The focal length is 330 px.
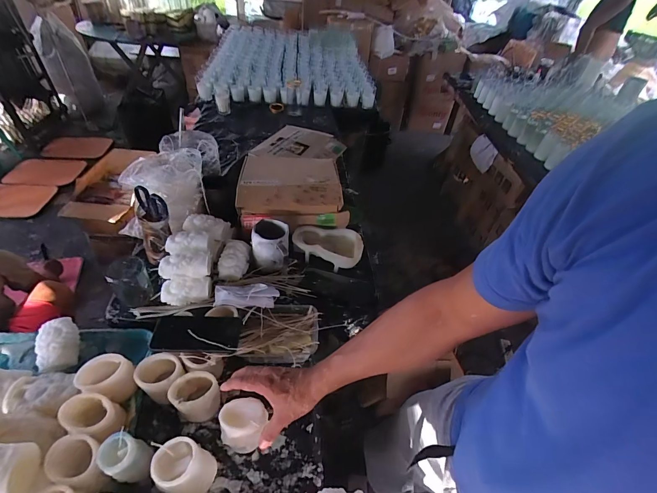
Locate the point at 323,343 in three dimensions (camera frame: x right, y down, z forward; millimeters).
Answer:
(-13, 244, 825)

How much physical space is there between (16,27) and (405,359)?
9.380 ft

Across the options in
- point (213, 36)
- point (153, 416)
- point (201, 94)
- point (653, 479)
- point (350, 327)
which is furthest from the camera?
point (213, 36)

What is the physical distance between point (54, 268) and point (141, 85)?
1480mm

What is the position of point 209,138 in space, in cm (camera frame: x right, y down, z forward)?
(-33.5, -30.2, 92.2)

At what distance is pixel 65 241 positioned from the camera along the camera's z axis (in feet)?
5.61

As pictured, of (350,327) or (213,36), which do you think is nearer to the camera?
(350,327)

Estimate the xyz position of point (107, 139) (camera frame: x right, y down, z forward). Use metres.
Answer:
(-1.591, -0.769, 2.366)

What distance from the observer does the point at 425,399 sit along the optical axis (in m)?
0.61

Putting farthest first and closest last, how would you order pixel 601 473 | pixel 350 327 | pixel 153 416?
pixel 350 327, pixel 153 416, pixel 601 473

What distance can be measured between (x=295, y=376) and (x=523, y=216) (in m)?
0.40

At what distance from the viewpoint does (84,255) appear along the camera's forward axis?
1733 mm

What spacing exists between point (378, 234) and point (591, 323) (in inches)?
78.16

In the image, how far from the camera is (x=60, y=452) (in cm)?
49.0

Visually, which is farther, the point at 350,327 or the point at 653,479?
the point at 350,327

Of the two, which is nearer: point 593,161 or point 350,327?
point 593,161

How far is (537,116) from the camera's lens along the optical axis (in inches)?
61.52

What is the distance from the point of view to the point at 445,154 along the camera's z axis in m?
2.71

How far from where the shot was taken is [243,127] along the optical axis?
131.2cm

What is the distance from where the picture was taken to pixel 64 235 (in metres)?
1.71

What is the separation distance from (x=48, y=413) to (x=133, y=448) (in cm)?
18.1

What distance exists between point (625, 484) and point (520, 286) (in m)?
0.15

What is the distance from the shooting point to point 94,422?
53.0 cm
